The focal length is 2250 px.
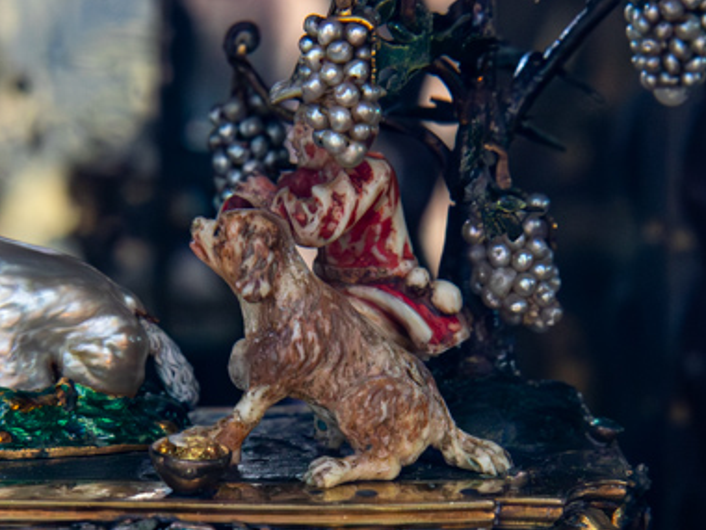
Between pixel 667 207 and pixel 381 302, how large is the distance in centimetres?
93

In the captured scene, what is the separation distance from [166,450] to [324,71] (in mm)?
391

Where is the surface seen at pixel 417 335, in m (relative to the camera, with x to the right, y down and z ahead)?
(0.07, 0.07, 2.30)

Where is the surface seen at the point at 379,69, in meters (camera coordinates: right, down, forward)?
(0.03, -0.20, 2.27)

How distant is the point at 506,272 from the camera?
2.28 meters

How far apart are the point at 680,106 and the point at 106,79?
790 millimetres

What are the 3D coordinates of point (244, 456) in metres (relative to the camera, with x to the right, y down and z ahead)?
(-0.11, 0.19, 2.28)

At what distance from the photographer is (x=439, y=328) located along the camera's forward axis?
7.57 feet

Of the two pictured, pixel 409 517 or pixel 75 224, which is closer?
pixel 409 517

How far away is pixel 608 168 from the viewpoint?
3151 mm

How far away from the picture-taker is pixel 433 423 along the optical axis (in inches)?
86.6

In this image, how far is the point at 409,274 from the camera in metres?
2.30

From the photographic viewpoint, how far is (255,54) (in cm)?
310

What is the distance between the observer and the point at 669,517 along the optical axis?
319cm

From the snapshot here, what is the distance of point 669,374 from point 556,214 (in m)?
0.28

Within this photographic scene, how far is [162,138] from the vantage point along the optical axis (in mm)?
3134

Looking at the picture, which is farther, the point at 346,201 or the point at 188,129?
the point at 188,129

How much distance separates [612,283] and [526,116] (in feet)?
2.48

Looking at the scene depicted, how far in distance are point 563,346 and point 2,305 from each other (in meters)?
1.14

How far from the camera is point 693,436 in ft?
10.4

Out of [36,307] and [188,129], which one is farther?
[188,129]
